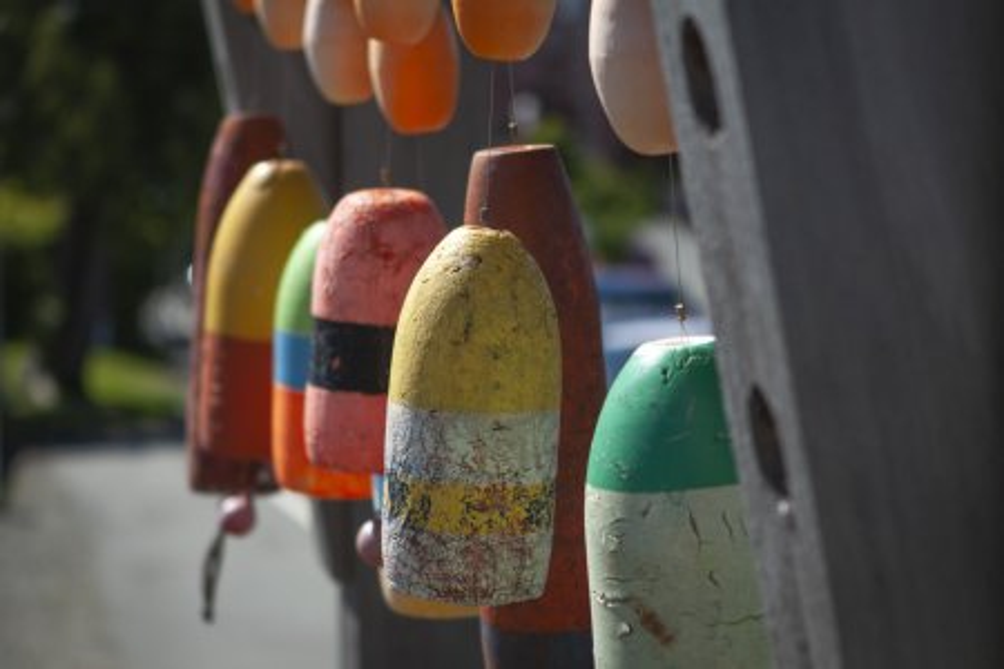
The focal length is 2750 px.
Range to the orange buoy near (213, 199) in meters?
approximately 2.84 m

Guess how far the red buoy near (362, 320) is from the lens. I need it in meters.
approximately 2.27 m

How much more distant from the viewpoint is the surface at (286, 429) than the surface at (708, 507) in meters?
approximately 0.54 m

